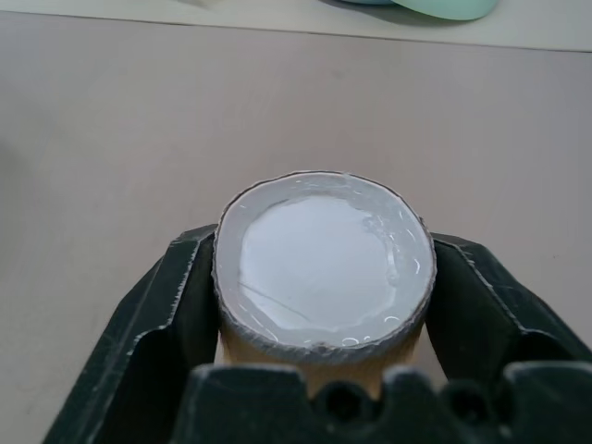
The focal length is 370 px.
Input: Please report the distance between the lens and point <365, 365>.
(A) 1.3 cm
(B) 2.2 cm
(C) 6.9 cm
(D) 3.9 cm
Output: (C) 6.9 cm
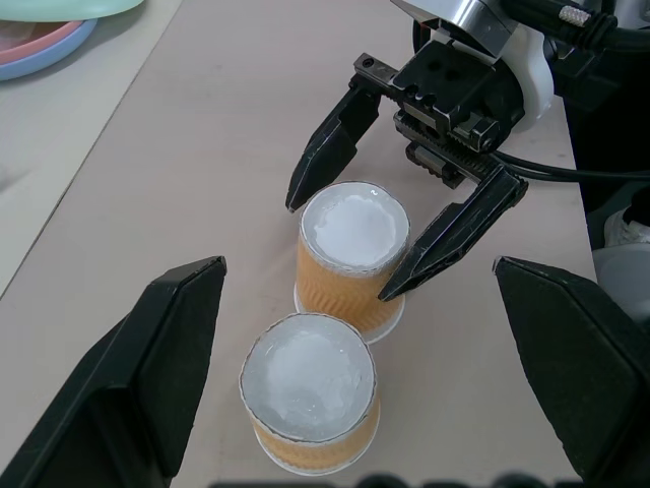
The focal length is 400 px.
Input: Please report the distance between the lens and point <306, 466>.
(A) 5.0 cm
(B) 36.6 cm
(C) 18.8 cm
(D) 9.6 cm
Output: (C) 18.8 cm
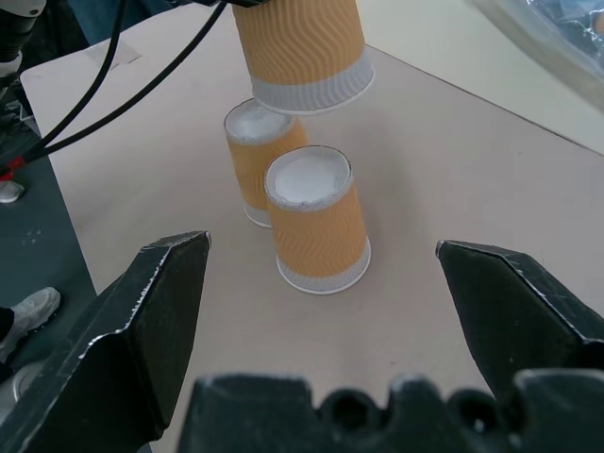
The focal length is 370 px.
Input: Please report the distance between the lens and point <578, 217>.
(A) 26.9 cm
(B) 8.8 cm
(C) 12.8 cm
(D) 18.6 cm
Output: (A) 26.9 cm
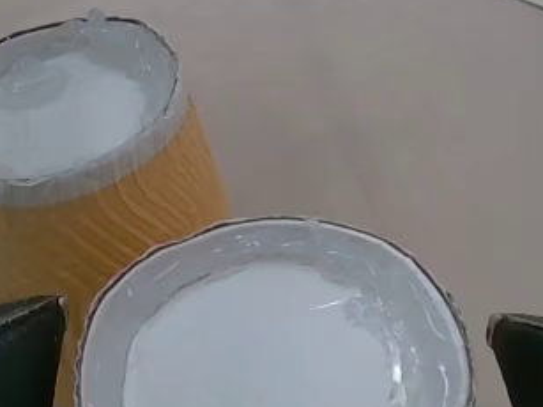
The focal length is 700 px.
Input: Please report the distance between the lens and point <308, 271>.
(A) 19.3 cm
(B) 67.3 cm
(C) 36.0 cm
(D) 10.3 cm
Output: (D) 10.3 cm
